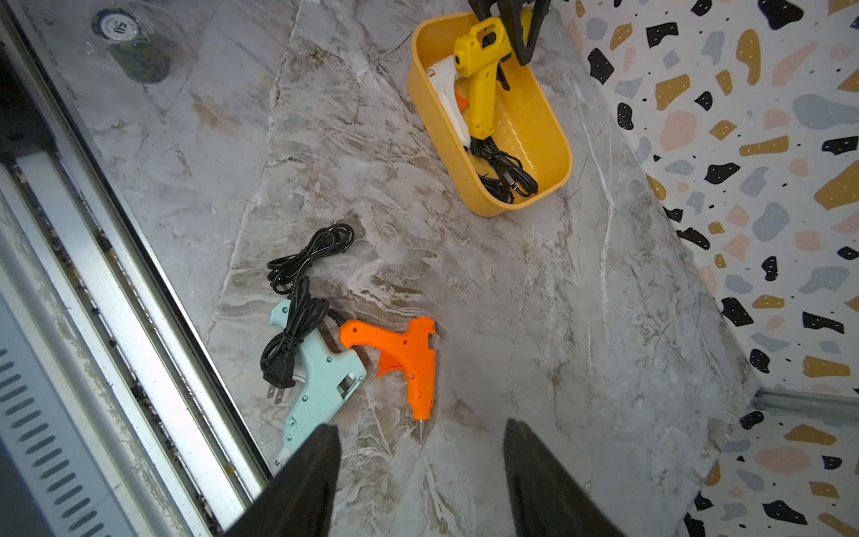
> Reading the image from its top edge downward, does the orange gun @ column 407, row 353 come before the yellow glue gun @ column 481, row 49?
No.
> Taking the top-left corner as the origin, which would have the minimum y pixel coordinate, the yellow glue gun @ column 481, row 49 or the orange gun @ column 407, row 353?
The yellow glue gun.
